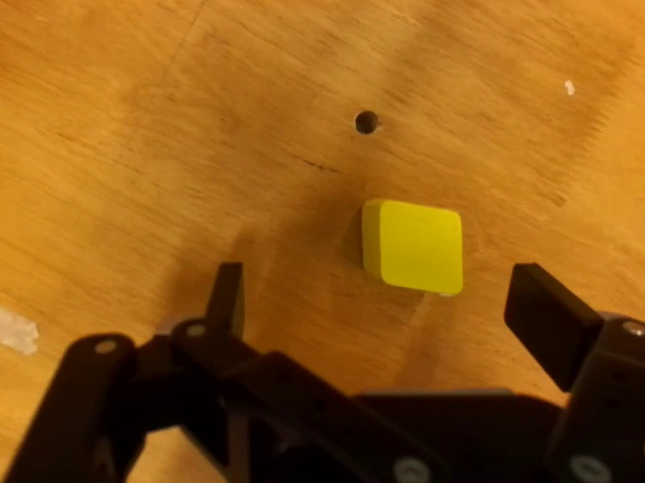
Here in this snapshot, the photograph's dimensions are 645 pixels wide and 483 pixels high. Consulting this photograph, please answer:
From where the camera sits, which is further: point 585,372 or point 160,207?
point 160,207

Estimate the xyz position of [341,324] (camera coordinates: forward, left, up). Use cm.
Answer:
(20.2, -0.8, -3.4)

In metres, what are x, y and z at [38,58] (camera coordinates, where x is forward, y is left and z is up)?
(0.189, 0.112, 0.073)

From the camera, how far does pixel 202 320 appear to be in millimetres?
115

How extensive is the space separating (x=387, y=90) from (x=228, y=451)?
155 millimetres

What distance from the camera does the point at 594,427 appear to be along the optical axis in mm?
79

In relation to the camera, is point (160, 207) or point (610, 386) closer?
point (610, 386)

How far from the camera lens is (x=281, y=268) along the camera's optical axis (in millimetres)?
199

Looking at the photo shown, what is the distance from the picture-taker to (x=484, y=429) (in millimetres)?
88

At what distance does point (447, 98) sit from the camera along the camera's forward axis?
0.677 feet

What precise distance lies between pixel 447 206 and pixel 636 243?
3.21 inches

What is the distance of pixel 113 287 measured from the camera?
0.192 metres

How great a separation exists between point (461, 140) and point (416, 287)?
69 millimetres

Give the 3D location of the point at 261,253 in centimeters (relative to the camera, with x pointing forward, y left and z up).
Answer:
(19.8, 2.5, -0.5)

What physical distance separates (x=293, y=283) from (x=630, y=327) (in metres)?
0.115

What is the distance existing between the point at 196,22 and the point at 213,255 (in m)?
0.094

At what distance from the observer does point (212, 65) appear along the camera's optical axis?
7.72 inches

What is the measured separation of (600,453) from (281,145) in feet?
0.507

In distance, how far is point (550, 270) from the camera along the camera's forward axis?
211 mm

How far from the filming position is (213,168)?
19.6cm
